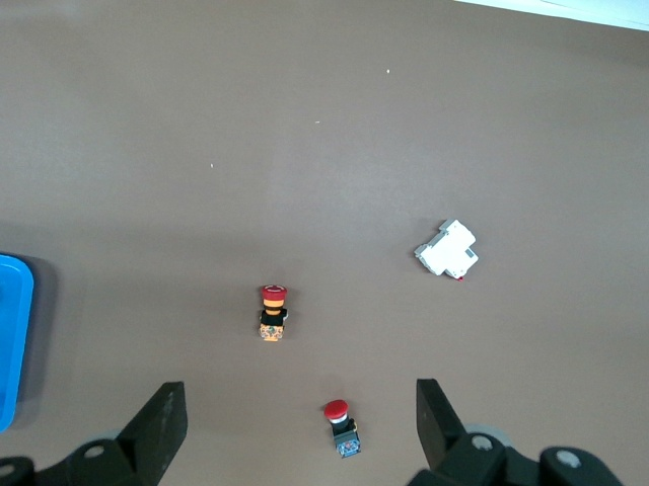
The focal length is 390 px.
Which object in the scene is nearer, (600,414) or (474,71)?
(474,71)

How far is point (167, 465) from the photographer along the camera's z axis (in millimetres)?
130

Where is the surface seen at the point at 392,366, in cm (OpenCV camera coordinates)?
(10.4, 19.0, 61.3)

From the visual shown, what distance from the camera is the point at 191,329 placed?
23.32 inches

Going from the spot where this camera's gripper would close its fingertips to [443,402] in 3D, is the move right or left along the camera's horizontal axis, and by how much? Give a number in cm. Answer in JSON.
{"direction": "right", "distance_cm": 4.9}

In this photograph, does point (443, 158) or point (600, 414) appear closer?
point (443, 158)

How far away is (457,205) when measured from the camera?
1.960 ft

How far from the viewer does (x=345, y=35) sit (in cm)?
56.7

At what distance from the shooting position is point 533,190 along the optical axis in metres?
0.60

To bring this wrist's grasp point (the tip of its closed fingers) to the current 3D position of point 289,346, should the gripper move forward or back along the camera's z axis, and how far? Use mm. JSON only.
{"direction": "forward", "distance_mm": 439}

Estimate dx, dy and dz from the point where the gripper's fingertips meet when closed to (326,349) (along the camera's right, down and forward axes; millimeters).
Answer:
(10, 103, 442)

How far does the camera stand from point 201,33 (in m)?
0.56

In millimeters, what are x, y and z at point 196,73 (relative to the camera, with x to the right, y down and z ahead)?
(-188, -247, 561)

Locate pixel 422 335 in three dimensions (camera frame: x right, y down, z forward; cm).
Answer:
(14.9, 14.2, 61.2)

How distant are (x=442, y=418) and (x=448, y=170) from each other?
523 mm

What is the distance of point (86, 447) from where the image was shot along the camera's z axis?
4.09 inches

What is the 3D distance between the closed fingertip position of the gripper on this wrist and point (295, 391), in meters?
0.48

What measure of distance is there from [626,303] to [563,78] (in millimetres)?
369

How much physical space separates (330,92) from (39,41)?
0.41 metres

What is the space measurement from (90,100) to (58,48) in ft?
0.27

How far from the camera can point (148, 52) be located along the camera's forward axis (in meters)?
0.56

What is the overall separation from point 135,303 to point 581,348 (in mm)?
703

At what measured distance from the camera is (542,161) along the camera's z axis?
0.60 m

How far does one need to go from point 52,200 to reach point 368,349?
0.52 m
